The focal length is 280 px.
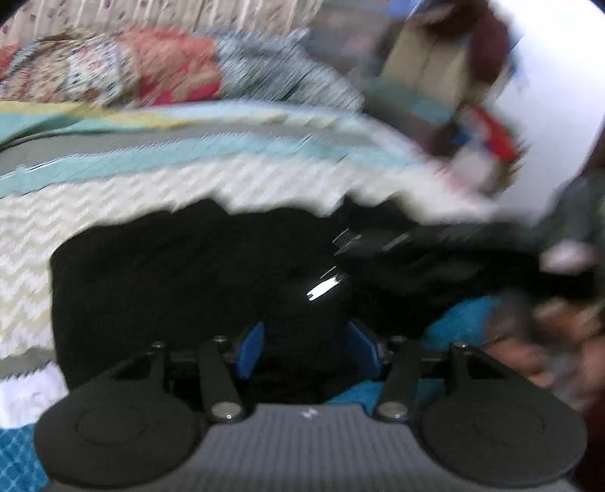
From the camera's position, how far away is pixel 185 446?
4.4 cm

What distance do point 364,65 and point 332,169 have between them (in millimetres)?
724

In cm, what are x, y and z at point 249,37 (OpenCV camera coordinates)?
(-19.1, -69.6, 66.7)

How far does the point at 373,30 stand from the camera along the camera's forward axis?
820 mm

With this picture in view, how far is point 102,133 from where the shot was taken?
0.375m

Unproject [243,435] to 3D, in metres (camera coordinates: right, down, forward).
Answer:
(-0.014, 0.038, 0.051)

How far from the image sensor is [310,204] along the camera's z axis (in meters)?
0.364

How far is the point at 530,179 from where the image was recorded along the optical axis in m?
1.127

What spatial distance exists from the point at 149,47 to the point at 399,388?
73.5 cm

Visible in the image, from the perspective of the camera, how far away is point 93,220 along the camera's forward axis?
240 mm

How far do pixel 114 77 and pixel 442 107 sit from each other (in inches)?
34.59

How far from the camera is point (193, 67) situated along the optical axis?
504 millimetres

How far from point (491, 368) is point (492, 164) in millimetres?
811

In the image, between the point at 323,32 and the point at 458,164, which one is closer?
the point at 458,164

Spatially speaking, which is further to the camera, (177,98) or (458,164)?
(458,164)

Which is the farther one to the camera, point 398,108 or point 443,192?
point 398,108

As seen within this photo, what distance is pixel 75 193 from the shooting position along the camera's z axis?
25.7 cm

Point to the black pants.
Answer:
(182,276)
